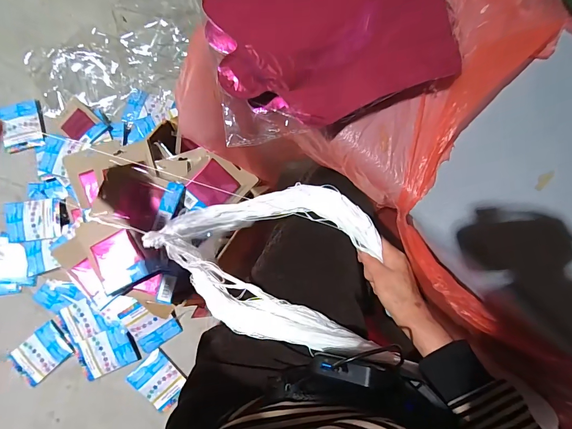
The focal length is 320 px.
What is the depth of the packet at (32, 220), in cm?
92.5
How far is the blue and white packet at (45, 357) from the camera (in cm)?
91.6
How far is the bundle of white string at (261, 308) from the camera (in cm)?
44.9
